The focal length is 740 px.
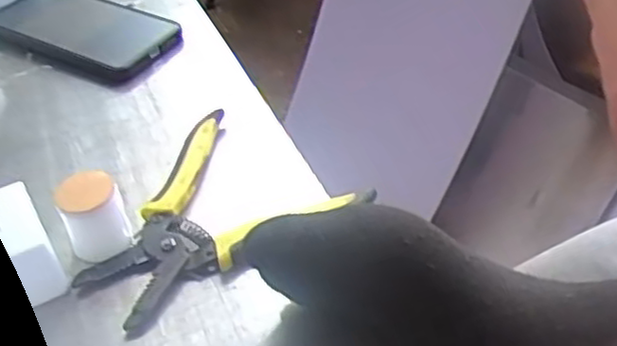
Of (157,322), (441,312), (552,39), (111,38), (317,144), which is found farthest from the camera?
(317,144)

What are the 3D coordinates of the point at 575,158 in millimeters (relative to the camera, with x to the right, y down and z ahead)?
(427, -23, 1177)

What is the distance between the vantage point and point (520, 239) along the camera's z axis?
1.228 meters

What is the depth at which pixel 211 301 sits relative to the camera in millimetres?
404

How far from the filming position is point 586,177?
3.899 ft

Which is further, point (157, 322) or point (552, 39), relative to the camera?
point (552, 39)

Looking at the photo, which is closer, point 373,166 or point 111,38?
point 111,38

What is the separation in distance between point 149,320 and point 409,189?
1843 mm

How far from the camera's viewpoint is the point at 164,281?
41.3cm

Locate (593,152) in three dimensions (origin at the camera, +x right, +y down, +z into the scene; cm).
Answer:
(45.6, -3.2, 117.7)

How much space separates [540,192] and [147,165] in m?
0.858

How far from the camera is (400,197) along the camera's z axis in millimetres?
2215

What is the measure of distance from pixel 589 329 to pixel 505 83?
995 millimetres

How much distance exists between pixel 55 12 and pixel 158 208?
0.945 feet

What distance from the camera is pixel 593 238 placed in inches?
19.19

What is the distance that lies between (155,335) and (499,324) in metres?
0.179

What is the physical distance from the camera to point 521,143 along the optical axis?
117.7 centimetres

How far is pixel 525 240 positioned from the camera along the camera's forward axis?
4.026 ft

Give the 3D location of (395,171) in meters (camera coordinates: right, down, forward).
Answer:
(0.251, -0.004, 2.154)

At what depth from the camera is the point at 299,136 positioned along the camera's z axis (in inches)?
73.50

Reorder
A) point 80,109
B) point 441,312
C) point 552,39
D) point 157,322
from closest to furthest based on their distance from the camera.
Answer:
point 441,312
point 157,322
point 80,109
point 552,39

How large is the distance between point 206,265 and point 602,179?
0.934 meters

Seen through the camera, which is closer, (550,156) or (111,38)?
(111,38)
